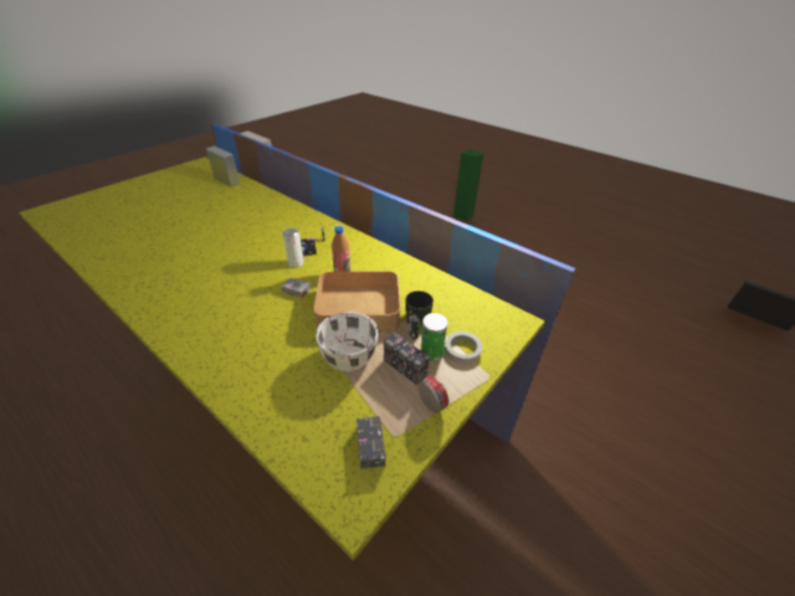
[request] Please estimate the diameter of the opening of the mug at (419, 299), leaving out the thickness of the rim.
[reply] 0.083m
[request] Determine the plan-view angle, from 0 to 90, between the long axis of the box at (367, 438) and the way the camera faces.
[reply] 10°
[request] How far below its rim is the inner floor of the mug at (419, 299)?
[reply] 0.067m
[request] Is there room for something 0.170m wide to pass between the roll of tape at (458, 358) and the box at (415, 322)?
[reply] no
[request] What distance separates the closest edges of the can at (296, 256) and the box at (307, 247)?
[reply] 0.020m
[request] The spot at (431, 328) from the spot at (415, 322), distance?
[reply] 0.097m
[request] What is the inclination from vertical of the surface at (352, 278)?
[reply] 0°
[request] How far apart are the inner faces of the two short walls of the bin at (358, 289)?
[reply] 0.247m
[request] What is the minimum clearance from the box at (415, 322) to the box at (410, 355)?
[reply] 0.070m
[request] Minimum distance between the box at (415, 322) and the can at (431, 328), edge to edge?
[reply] 0.033m
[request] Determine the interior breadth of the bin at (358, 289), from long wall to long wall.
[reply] 0.206m
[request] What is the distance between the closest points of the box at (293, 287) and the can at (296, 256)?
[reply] 0.085m
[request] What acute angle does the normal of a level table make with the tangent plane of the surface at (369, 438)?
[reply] 90°
